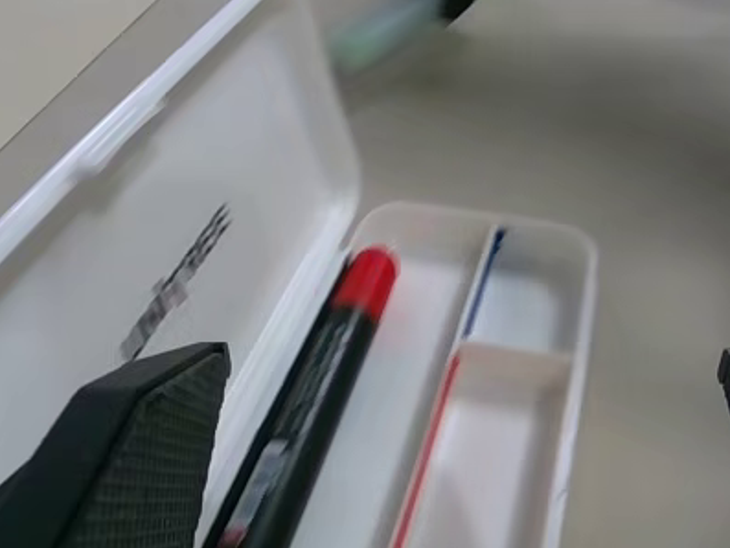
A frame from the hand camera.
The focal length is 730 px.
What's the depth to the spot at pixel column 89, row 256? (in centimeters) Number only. 15.9
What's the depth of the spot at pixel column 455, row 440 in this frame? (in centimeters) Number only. 20.2
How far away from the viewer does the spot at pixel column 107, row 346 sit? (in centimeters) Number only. 16.6
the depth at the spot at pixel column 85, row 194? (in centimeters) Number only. 15.6
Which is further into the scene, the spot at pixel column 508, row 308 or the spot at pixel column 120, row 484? spot at pixel column 508, row 308
